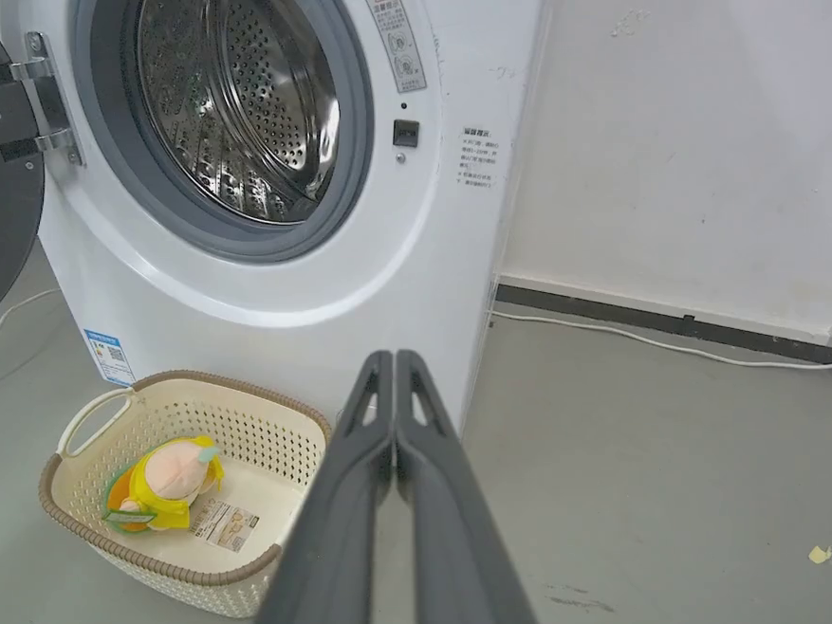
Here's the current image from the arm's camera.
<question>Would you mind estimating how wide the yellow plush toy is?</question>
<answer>0.096 m</answer>
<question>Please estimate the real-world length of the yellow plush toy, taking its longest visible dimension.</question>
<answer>0.149 m</answer>
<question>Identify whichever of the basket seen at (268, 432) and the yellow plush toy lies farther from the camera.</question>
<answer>The basket</answer>
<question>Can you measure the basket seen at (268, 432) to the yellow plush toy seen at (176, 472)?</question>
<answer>0.137 m</answer>
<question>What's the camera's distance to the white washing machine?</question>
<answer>0.578 m</answer>
